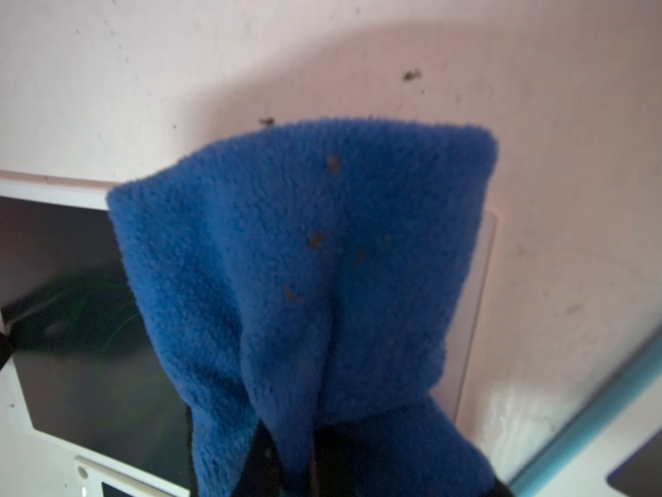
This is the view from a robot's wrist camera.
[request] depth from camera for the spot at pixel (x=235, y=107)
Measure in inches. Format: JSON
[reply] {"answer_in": 3.6}
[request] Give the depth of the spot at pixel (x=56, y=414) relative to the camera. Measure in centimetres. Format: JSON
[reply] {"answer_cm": 15.9}
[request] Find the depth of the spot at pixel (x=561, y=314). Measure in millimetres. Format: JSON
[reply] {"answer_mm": 87}
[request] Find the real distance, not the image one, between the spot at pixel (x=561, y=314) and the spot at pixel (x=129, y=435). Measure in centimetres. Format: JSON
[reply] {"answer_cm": 20.5}
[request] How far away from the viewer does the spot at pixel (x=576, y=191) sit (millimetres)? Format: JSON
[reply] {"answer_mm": 80}
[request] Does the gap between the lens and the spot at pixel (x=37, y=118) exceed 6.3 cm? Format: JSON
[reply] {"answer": true}
